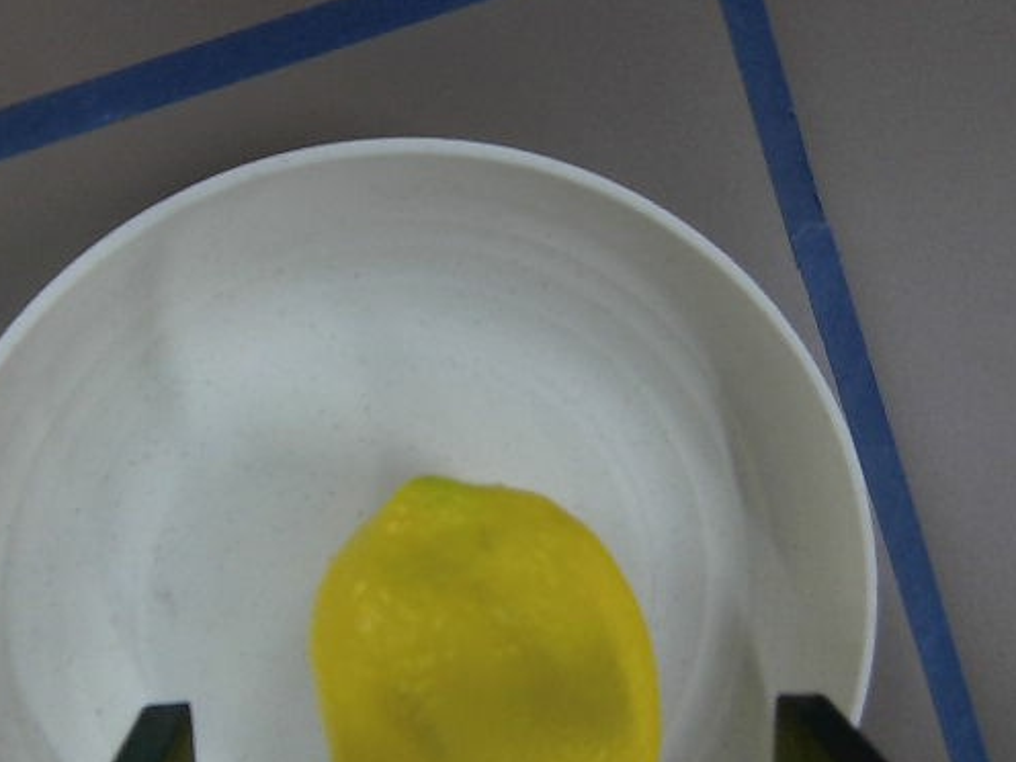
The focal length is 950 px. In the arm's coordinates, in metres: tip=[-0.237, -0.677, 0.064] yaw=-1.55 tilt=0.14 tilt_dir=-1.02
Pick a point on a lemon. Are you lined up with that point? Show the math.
Lemon: at (482, 654)
Where the gripper would land: (477, 718)
Error right in the image: about 0.001 m
Error up in the image: about 0.011 m
Image right, in the arm's axes = (cos(yaw), sin(yaw)) = (cos(-1.55), sin(-1.55)) = (0.021, -1.000)
Image up, in the arm's axes = (-sin(yaw), cos(yaw)) = (1.000, 0.021)
Move = error right * image right + error up * image up = 0.001 * (0.021, -1.000) + 0.011 * (1.000, 0.021) = (0.011, -0.001) m
Goal = tip + move = (-0.237, -0.677) + (0.011, -0.001) = (-0.226, -0.678) m
Distance to move = sqrt(0.011^2 + (-0.001)^2) = 0.011 m
Lined up (within 0.02 m)? 0.011 < 0.02, so yes
